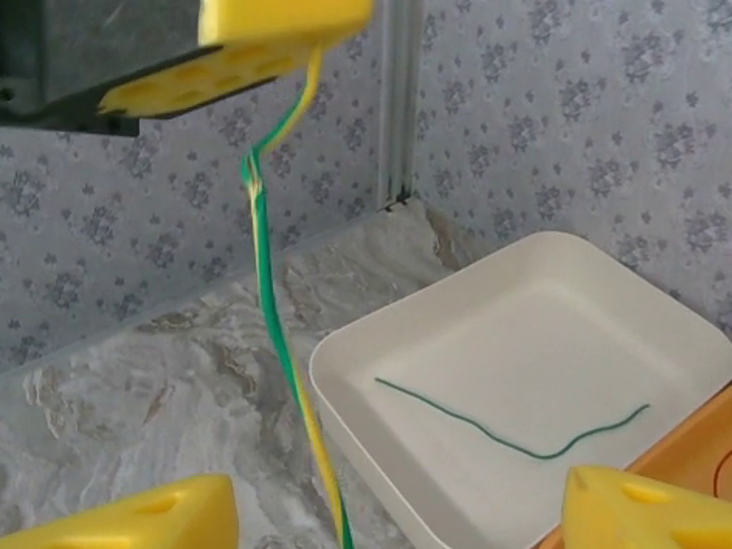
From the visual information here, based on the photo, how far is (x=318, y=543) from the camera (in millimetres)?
502

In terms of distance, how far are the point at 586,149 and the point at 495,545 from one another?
15.84 inches

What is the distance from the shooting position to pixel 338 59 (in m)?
0.744

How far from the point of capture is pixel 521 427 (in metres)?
0.582

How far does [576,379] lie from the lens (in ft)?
2.053

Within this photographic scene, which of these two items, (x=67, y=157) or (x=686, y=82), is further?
(x=67, y=157)

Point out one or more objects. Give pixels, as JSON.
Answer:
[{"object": "dark green cable", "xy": [540, 456]}]

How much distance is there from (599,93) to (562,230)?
0.560 ft

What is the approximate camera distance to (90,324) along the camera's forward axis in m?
0.731

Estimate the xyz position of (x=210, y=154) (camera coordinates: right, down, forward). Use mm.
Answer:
(-179, -139, 707)

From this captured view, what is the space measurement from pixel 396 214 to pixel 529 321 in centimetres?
25.6

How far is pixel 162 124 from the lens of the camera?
64.9 cm

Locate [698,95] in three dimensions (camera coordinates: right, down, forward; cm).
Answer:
(29.2, -15.7, 51.4)

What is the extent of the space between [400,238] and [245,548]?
438 mm

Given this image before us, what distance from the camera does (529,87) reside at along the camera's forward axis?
0.659 metres

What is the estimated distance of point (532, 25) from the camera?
623 mm

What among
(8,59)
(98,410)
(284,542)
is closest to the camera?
(8,59)

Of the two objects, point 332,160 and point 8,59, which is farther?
point 332,160
